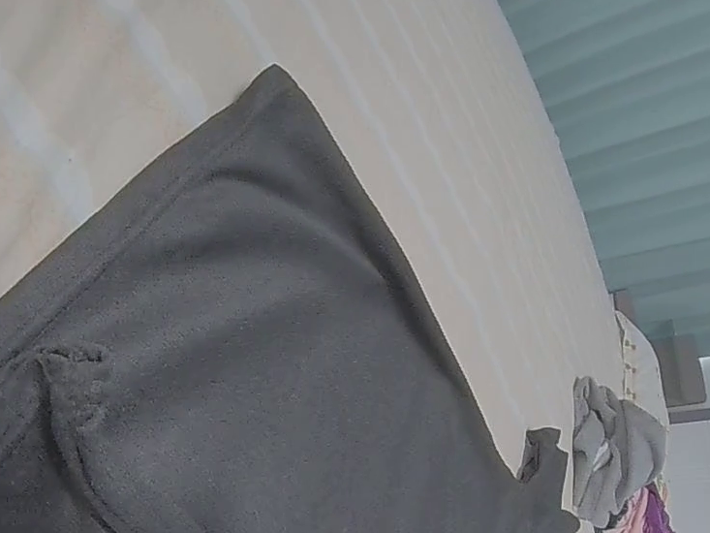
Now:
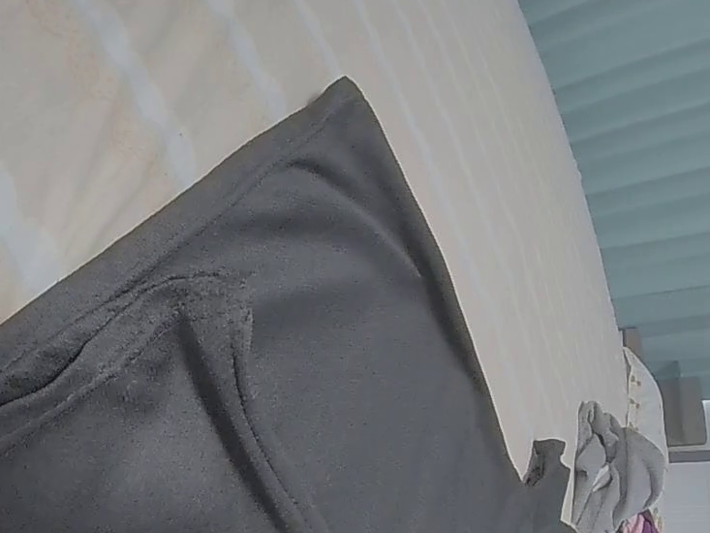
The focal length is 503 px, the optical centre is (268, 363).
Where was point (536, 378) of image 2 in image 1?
[524, 364]
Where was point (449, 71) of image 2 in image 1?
[408, 43]
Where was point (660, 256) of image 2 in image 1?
[646, 215]
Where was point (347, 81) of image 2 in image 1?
[277, 70]
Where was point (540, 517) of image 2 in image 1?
[539, 509]
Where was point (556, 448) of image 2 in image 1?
[550, 435]
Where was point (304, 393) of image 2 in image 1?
[245, 442]
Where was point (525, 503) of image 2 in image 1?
[521, 499]
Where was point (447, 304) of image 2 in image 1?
[416, 307]
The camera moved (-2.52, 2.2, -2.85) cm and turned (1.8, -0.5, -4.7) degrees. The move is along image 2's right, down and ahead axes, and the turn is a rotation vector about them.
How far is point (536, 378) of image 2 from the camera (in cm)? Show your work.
Same point in image 1: (524, 364)
Lens distortion: too large to triangulate
Estimated depth: about 50.5 cm
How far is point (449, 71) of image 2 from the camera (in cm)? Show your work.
Same point in image 1: (408, 43)
Lens distortion: too large to triangulate
Estimated depth: about 42.7 cm
